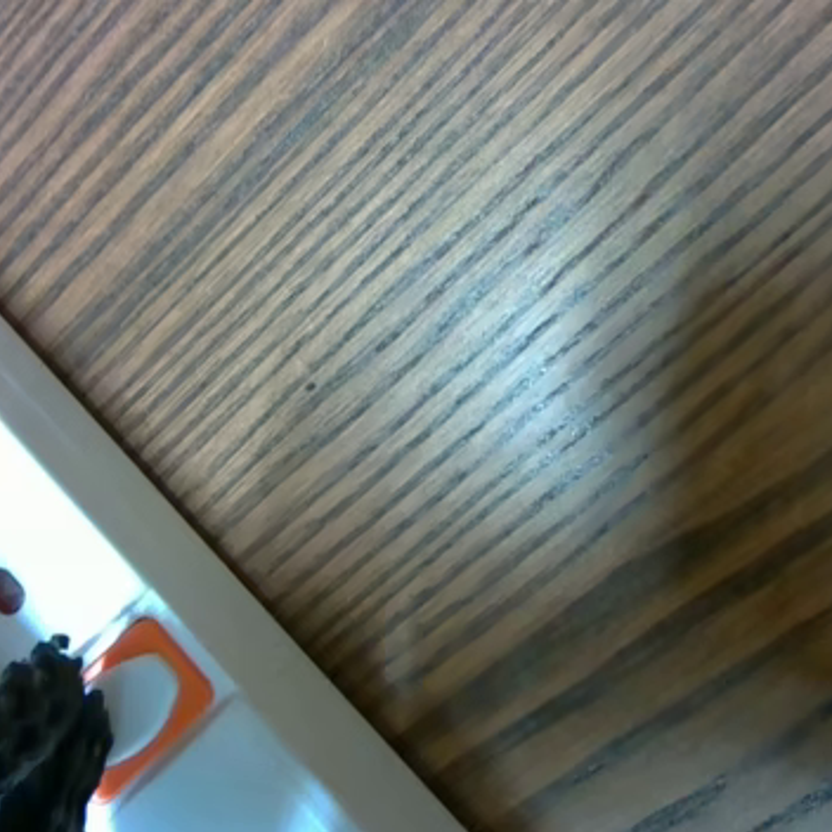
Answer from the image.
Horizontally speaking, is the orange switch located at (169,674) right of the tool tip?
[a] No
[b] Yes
a
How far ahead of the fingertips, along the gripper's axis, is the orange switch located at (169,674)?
11 millimeters
